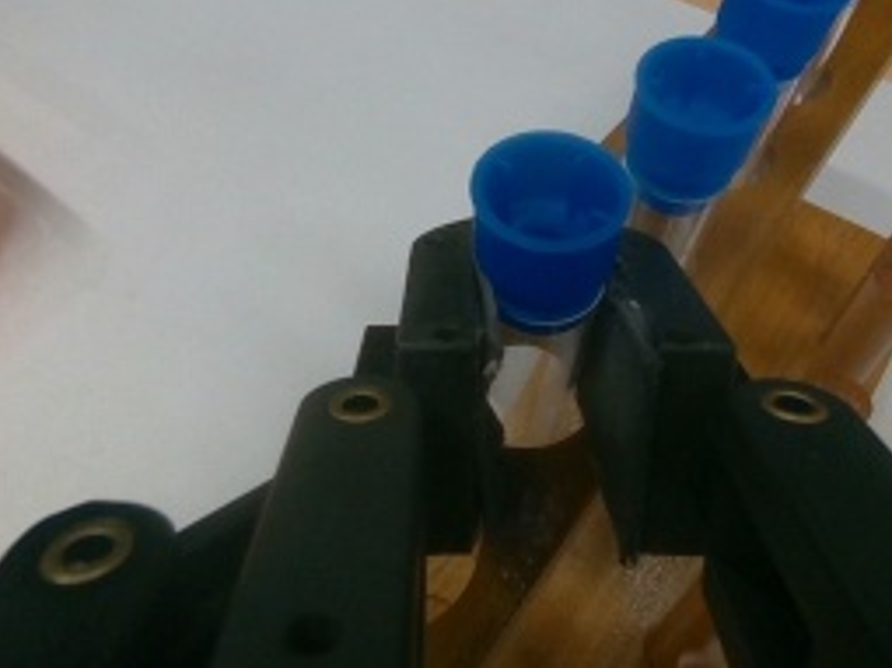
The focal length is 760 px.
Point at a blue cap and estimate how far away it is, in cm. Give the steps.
Position in the image: (547, 187)
Edges: (550, 134), (550, 330)
Size in pixels = 330 - 134 = 196 px
Real size ≈ 2.2 cm
Depth = focal length · real size / size in pixels = 760 · 2.2 / 196 = 8.5 cm
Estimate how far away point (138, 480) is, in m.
0.190
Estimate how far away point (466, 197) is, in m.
0.251
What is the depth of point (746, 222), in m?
0.128
